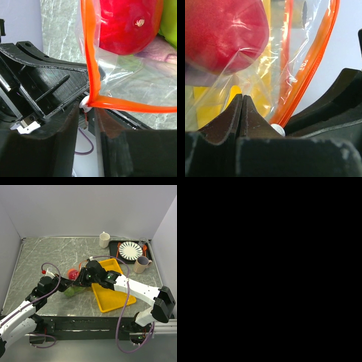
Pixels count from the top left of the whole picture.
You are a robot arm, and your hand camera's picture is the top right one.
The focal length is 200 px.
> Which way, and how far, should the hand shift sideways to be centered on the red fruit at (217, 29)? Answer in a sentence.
To be in line with the red fruit at (217, 29), the fingertips should slide 18 mm left.
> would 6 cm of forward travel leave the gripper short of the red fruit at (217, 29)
No
